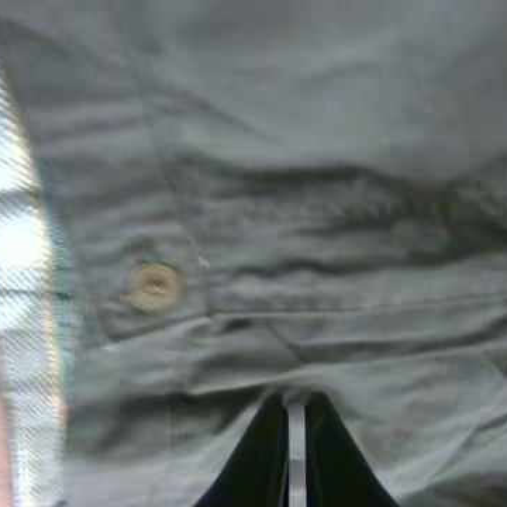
So how far away from us is the brass button in this picture in inches?
7 in.
